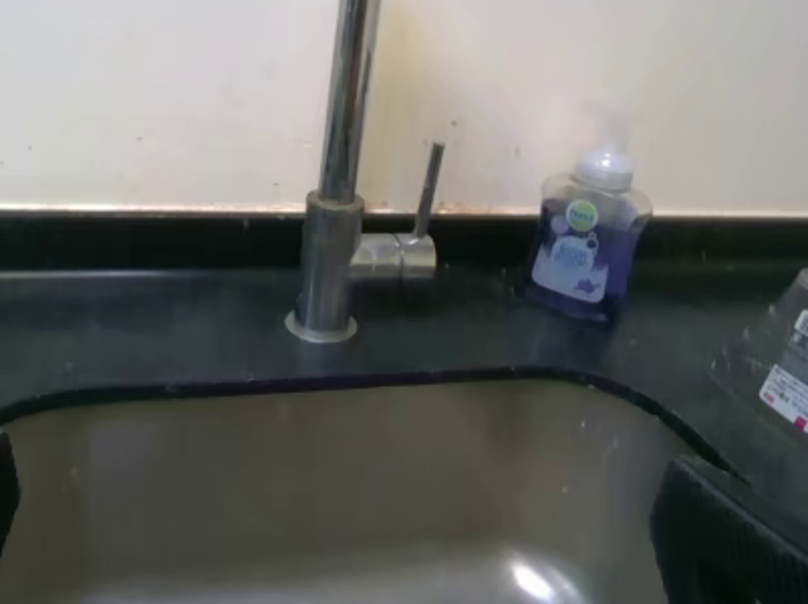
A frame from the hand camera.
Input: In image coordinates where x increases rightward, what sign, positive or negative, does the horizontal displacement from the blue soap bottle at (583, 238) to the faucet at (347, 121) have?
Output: Negative
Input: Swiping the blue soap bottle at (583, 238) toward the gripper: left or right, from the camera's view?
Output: Left
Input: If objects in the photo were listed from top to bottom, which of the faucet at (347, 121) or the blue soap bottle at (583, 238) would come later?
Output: The blue soap bottle
